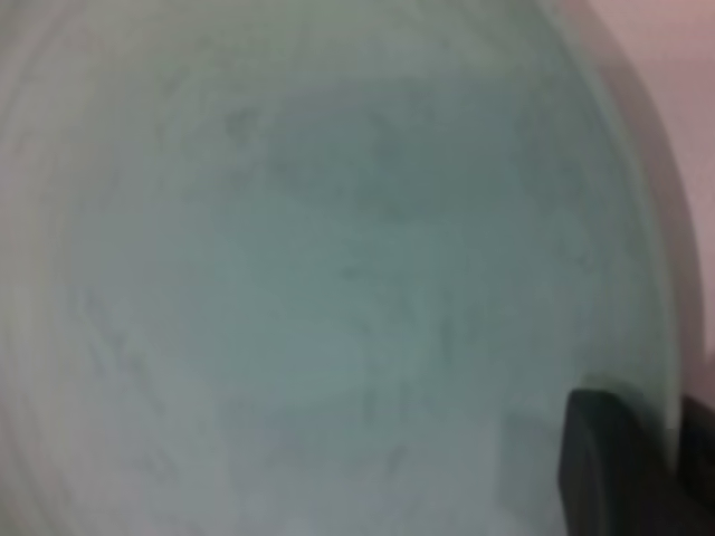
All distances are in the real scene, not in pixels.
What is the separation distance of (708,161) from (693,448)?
1.87 inches

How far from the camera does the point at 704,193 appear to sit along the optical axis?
116mm

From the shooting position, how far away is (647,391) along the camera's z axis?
0.120m

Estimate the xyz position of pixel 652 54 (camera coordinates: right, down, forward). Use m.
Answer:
(0.051, -0.037, 0.117)

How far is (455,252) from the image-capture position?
134 millimetres

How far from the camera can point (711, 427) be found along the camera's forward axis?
4.29 inches

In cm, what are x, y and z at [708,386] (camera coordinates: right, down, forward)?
(6.2, 2.0, 11.9)

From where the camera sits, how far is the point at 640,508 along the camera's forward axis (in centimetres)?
8.8

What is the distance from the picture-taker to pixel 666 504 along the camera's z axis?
0.089 m

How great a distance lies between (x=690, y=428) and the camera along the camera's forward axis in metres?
0.112

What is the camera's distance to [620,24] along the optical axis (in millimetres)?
119

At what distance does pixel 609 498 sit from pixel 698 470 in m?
0.029

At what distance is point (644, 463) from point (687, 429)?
1.9 centimetres

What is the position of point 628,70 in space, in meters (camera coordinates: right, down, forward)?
(0.048, -0.035, 0.119)

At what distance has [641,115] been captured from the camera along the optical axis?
0.119 m
